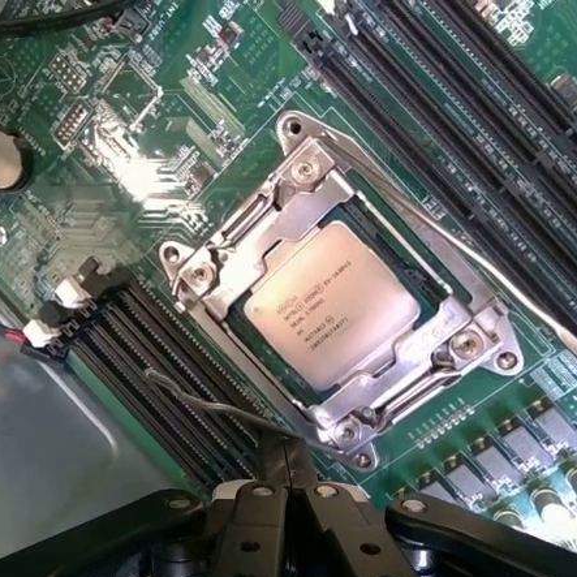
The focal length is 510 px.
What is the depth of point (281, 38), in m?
0.149
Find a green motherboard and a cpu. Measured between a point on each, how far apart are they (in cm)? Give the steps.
Green motherboard: pixel (151, 145), depth ≈ 16.7 cm
Cpu: pixel (332, 302), depth ≈ 15.7 cm
Difference in the image plane ≈ 7.7 cm
Depth difference = 16.7 - 15.7 = 1.0 cm
Distance = sqrt(difference in the image plane^2 + depth difference^2) = sqrt(7.7^2 + 1.0^2) = 7.8 cm
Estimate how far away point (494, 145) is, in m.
0.140
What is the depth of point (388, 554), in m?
0.082
